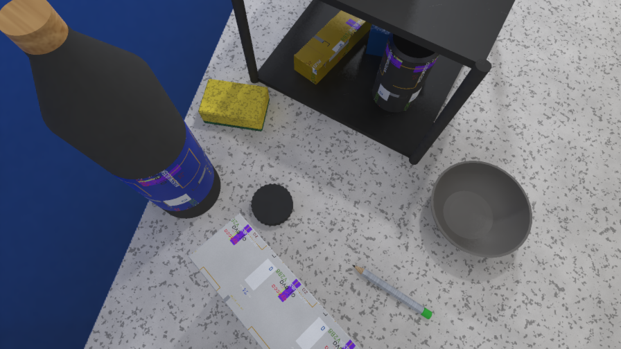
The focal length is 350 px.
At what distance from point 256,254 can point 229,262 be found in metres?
0.022

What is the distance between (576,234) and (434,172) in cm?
20.4

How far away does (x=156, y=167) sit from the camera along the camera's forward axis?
325 millimetres

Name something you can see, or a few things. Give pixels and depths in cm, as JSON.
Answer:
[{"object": "bottle", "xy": [112, 110], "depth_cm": 25.2}, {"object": "bowl", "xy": [481, 209], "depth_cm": 48.4}, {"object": "box", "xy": [329, 46], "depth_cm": 53.2}, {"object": "can", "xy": [401, 74], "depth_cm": 44.5}]

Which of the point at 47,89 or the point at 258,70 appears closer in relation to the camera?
the point at 47,89

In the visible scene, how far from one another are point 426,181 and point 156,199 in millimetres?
357

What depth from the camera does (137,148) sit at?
0.943 ft

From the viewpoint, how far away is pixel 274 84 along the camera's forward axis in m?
0.546

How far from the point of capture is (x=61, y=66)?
0.731ft

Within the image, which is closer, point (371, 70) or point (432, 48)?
point (432, 48)

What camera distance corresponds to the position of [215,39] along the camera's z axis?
113.4 cm

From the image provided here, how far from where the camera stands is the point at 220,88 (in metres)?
0.514

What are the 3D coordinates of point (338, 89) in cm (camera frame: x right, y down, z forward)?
(4.4, -13.2, 54.5)

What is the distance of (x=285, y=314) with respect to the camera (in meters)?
0.273

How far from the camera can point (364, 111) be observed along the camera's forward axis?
1.742ft

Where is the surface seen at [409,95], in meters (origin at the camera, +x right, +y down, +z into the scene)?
(0.138, -0.110, 0.485)

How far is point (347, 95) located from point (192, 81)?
67.2 cm

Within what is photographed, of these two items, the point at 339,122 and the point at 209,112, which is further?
the point at 339,122
